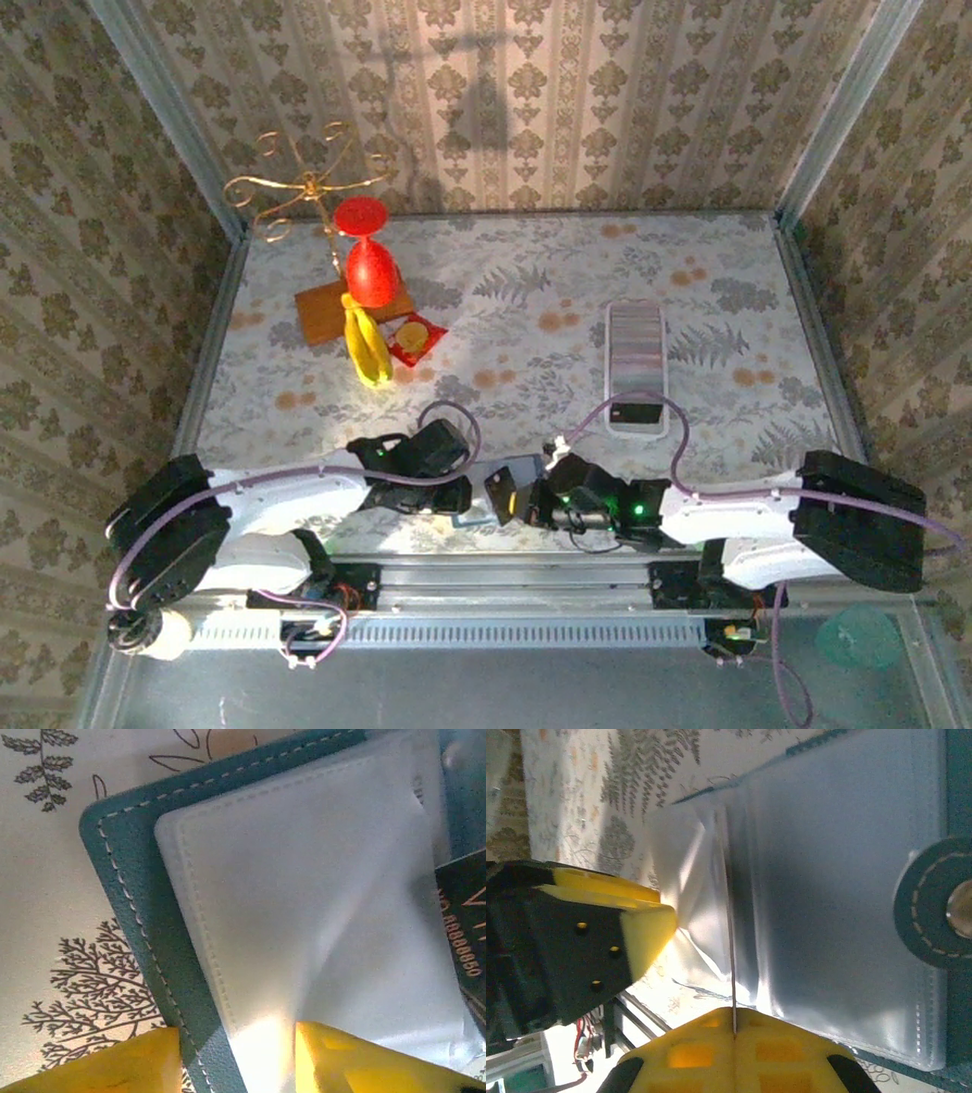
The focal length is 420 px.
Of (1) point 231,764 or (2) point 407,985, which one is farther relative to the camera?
(2) point 407,985

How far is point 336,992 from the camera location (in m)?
0.093

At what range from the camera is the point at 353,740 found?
8.2 centimetres

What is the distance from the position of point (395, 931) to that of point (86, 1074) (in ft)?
0.221

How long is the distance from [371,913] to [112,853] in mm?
53

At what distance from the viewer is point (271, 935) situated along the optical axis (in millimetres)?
83

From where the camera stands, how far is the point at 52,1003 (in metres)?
0.085

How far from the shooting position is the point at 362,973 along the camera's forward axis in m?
0.093

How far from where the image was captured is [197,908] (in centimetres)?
7.7

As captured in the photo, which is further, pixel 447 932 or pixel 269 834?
pixel 447 932

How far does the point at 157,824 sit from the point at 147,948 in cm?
2.4

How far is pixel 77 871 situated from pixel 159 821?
2.1 centimetres

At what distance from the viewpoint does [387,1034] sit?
0.102 meters

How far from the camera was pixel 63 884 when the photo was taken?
8.0 centimetres

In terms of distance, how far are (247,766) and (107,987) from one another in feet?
0.174

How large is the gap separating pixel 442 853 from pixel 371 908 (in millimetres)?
20

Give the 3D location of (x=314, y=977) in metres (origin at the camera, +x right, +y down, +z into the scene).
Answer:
(0.015, 0.014, 0.089)

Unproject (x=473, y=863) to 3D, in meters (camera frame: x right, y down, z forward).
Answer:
(0.047, -0.010, 0.087)

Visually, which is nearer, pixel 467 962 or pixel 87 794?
pixel 87 794

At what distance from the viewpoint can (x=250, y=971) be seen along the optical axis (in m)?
0.084

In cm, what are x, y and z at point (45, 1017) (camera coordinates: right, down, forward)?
(-4.0, 2.2, 8.6)
